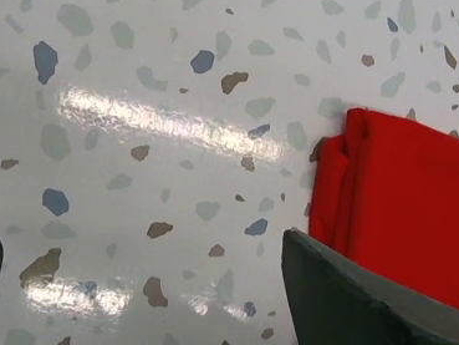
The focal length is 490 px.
Input: Should the end effector go left or right so it's aligned with the red cloth seen at (444, 214)?
Output: Right
Input: How much reach is still needed along the approach axis to get level with the red cloth seen at (444, 214)?
Output: 0.096 m
